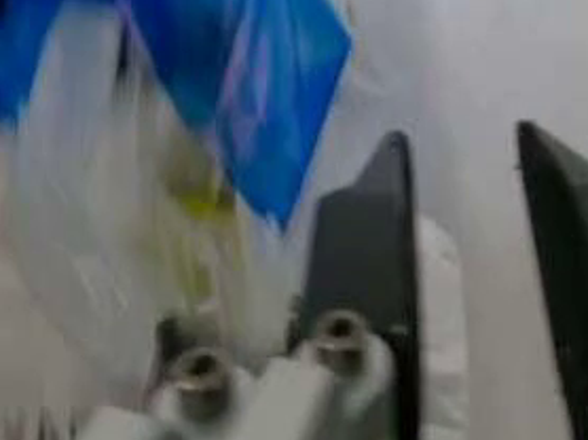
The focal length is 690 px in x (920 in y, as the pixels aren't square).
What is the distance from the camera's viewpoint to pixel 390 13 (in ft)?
1.31

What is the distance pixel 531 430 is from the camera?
437 mm

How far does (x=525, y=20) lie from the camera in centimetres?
37.2

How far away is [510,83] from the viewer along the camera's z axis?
1.262 feet

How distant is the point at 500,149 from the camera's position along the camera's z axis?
1.302 feet

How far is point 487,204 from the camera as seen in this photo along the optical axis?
408 mm
